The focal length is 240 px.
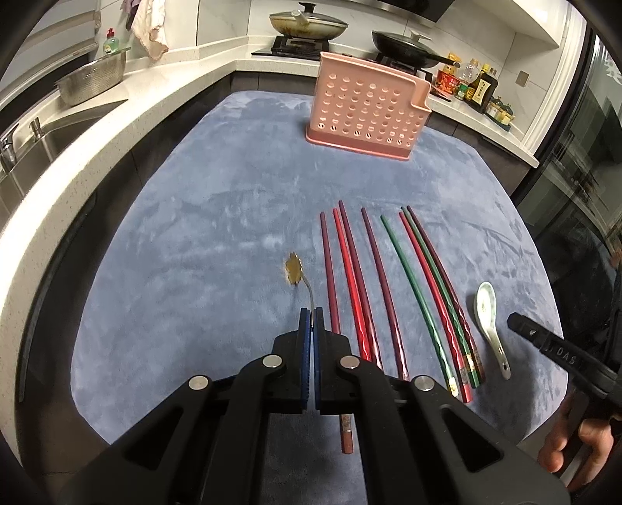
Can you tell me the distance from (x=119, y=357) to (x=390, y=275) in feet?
0.897

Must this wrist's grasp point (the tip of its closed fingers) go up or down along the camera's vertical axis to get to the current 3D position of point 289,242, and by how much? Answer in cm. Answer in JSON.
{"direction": "up", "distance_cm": 4.4}

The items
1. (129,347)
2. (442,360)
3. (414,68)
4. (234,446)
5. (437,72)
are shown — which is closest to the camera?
(234,446)

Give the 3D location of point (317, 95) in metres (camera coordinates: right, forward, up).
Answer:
(0.009, 0.290, 0.225)

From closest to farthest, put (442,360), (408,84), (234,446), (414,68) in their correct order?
1. (234,446)
2. (442,360)
3. (408,84)
4. (414,68)

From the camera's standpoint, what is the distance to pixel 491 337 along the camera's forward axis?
0.653ft

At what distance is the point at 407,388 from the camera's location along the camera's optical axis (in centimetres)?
6.8

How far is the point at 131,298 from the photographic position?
0.174m

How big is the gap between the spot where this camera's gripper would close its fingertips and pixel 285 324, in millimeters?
68

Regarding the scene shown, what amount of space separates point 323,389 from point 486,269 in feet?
1.014

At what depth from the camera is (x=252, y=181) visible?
0.922ft

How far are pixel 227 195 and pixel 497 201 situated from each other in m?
0.511

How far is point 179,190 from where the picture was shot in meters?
0.257

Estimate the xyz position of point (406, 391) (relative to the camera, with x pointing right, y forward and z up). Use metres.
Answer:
(0.033, 0.068, -0.048)

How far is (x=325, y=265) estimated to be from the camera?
0.750 feet

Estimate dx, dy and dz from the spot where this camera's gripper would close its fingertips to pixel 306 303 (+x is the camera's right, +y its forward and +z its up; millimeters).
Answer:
(-5, 73, -10)

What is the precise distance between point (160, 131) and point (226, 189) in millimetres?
239

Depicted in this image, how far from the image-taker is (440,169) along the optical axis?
1.282ft

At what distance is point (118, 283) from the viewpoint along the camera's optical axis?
17.8 cm

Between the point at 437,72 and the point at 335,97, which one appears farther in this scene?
the point at 437,72

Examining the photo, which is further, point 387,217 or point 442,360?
point 387,217

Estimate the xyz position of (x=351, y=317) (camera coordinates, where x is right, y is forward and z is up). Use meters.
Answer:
(0.035, 0.203, -0.058)

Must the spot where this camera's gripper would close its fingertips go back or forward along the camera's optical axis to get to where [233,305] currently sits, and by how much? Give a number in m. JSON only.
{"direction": "forward", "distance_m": 0.061}

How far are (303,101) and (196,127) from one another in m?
0.248

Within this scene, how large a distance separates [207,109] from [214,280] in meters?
0.523

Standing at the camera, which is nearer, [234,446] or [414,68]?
[234,446]

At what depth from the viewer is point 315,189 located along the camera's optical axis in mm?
288
